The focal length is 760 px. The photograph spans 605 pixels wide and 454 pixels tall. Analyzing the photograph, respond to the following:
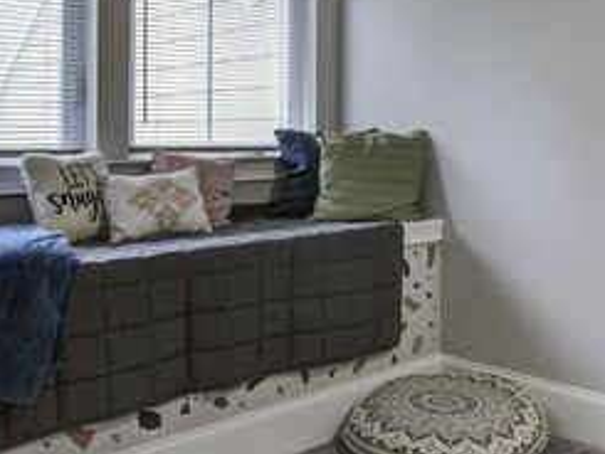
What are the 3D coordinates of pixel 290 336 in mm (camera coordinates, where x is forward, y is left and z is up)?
(2621, 22, -358)

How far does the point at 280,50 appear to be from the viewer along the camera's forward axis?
3.41 metres

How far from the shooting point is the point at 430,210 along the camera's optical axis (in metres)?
3.07

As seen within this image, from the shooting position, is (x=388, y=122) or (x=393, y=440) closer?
(x=393, y=440)

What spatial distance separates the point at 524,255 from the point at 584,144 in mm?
486

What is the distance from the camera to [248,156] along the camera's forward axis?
3151 millimetres

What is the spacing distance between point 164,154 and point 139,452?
3.60 ft

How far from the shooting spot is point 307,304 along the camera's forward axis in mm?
2646

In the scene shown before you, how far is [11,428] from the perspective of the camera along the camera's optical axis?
2134 millimetres

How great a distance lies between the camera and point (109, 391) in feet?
7.44

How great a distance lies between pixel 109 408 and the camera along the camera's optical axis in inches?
89.6

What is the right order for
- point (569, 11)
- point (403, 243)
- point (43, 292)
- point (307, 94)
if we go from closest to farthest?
1. point (43, 292)
2. point (569, 11)
3. point (403, 243)
4. point (307, 94)

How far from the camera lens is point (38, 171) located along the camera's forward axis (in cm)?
262

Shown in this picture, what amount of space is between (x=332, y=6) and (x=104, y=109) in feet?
3.70

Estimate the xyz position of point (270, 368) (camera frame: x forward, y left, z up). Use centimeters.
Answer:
(259, 8, -45)

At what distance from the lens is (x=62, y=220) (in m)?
2.60

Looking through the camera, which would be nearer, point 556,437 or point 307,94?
point 556,437

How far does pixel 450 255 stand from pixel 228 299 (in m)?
0.99

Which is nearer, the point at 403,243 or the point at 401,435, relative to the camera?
the point at 401,435

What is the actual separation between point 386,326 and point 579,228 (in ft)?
2.67

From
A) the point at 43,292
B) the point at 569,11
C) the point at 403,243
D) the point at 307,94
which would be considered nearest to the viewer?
the point at 43,292

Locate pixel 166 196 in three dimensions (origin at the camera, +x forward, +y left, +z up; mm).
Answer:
(2702, 436, 113)

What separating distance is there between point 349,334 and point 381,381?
286 millimetres
